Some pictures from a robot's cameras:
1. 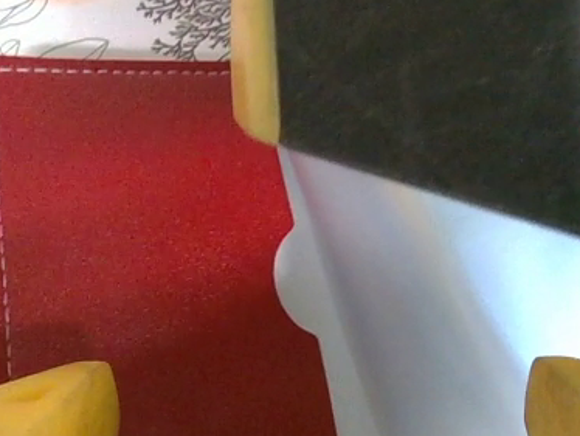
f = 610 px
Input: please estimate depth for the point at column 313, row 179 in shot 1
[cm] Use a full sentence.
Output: Seen from the camera, the point at column 313, row 179 in shot 1 lies at a depth of 13.4 centimeters.
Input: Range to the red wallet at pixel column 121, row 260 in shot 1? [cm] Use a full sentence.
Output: The estimated depth of the red wallet at pixel column 121, row 260 in shot 1 from the camera is 12.4 centimeters.
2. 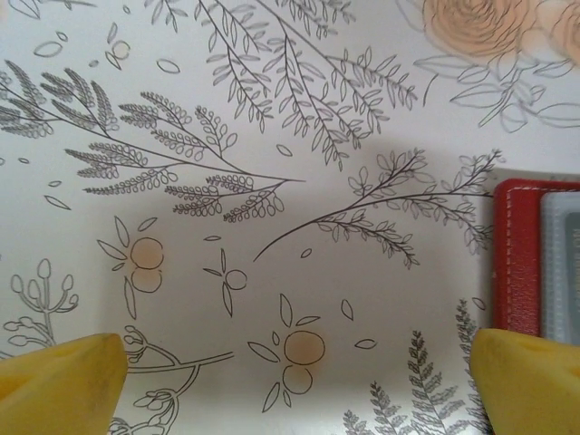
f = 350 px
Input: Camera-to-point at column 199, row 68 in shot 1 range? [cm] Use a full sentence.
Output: Along the camera's viewing axis, the point at column 199, row 68 in shot 1 is 13.9 centimeters out.
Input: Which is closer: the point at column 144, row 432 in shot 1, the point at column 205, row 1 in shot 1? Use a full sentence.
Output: Between the point at column 205, row 1 in shot 1 and the point at column 144, row 432 in shot 1, the nearer to the camera turns out to be the point at column 144, row 432 in shot 1.
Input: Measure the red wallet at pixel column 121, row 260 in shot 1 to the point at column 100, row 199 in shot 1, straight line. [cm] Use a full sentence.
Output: The red wallet at pixel column 121, row 260 in shot 1 and the point at column 100, row 199 in shot 1 are 1.3 centimeters apart.
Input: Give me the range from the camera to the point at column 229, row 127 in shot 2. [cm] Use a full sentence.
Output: Measured from the camera, the point at column 229, row 127 in shot 2 is 11.5 centimeters away.
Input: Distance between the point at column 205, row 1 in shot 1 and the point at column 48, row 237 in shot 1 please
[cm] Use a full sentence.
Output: As the crow flies, the point at column 205, row 1 in shot 1 to the point at column 48, row 237 in shot 1 is 6.9 centimeters.
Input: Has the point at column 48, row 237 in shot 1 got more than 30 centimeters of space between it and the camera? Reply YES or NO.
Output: NO.
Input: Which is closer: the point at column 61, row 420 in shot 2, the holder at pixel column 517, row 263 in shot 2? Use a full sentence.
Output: Depth-wise, of the point at column 61, row 420 in shot 2 and the holder at pixel column 517, row 263 in shot 2, the nearer is the point at column 61, row 420 in shot 2.
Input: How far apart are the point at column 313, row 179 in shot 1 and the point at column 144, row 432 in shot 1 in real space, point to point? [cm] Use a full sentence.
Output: From the point at column 313, row 179 in shot 1 to the point at column 144, row 432 in shot 1 it is 6.1 centimeters.
